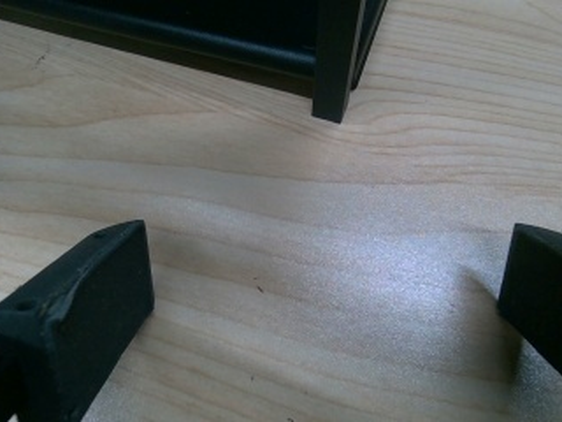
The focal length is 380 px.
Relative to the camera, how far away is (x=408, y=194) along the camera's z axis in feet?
0.422

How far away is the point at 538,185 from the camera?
126 mm

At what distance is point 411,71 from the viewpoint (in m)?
0.146

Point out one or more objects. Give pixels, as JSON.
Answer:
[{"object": "rack leg", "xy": [339, 60]}]

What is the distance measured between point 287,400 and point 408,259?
5.6 centimetres

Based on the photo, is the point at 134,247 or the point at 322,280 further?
the point at 322,280

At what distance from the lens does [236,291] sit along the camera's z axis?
4.73 inches

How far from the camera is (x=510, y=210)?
0.124 m

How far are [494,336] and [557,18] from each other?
133 millimetres

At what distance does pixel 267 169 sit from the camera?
13.5 centimetres

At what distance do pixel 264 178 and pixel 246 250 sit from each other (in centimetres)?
2.6

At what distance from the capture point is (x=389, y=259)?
0.397 feet

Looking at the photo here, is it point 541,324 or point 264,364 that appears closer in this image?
point 541,324

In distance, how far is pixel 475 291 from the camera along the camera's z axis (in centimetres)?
11.6

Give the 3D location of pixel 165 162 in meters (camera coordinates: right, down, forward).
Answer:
(-0.041, -0.017, 0.138)

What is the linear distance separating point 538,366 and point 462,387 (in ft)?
0.069

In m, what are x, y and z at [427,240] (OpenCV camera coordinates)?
(0.048, 0.009, 0.122)

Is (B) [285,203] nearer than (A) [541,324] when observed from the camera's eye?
No
